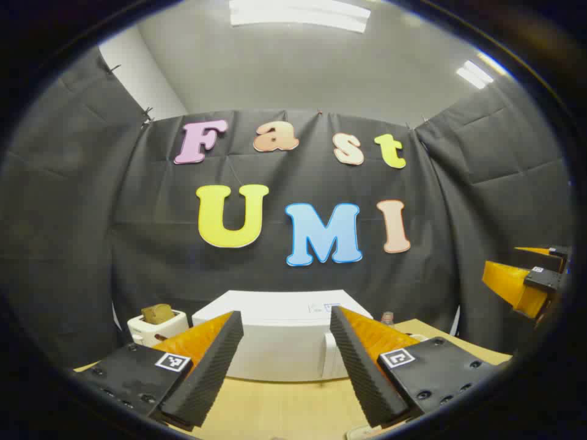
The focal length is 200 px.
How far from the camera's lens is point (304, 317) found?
1.364 ft

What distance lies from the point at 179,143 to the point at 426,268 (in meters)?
1.621

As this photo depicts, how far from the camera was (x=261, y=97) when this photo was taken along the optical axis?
6.532 ft

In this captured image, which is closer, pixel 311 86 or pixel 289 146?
pixel 289 146

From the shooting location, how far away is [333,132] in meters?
1.048

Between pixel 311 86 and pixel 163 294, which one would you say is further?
pixel 311 86

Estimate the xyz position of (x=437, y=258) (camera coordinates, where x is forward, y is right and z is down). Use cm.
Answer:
(84.7, 80.1, 23.5)

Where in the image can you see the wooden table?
(283, 409)

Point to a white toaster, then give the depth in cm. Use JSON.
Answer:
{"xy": [155, 327], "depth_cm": 39.3}

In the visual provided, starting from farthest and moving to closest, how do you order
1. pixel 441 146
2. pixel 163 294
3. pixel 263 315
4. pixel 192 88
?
pixel 192 88 → pixel 441 146 → pixel 163 294 → pixel 263 315

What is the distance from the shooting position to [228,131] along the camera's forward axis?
39.68 inches

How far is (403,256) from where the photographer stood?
0.895 metres

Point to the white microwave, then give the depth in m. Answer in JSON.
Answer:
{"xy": [277, 342], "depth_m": 0.369}

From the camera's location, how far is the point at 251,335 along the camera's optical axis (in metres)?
0.368

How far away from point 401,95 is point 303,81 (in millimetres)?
1144

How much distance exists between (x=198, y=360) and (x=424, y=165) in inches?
55.33

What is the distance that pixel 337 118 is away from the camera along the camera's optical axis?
1.076m

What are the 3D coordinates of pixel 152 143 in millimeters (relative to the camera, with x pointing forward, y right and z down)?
(899, -871, -557)

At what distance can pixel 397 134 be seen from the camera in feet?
3.633

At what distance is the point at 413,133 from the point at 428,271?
107.4 centimetres
